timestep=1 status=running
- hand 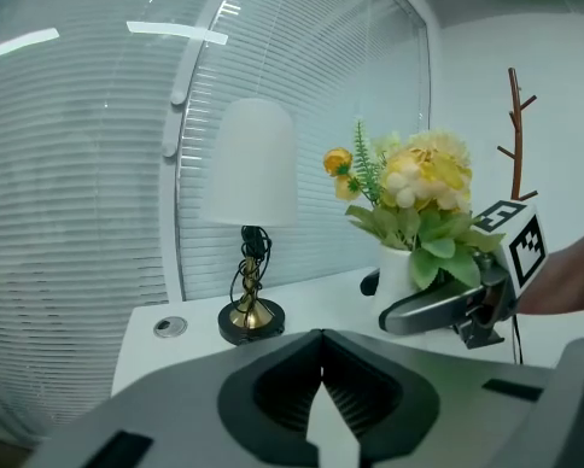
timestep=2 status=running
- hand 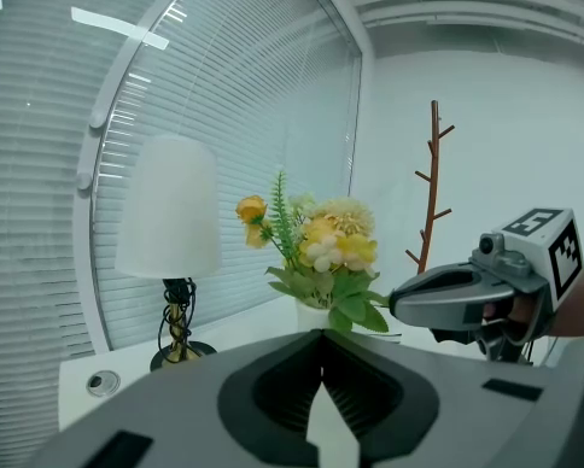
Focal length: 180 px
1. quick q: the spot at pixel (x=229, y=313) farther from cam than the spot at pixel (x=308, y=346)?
Yes.
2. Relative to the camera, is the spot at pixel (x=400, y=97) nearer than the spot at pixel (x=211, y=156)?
No.
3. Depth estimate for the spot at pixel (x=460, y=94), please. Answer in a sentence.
It's roughly 69.8 cm from the lens.
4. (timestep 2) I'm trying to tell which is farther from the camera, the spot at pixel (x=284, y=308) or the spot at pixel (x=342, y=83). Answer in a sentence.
The spot at pixel (x=342, y=83) sits farther back.
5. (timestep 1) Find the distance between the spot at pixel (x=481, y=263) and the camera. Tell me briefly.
10.8 cm or so.
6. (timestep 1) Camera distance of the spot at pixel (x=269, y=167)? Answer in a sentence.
The depth is 21.1 cm.
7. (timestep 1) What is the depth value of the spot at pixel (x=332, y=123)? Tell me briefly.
Roughly 46.8 cm.
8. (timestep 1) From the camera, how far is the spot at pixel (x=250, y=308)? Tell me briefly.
Looks like 29.0 cm.
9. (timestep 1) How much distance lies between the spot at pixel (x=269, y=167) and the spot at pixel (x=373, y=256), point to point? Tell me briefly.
Around 62.3 cm.
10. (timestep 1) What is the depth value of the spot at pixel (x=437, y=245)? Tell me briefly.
About 10.3 cm.
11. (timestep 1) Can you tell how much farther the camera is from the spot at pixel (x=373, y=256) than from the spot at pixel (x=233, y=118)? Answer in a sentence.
The spot at pixel (x=373, y=256) is farther by 48.9 cm.
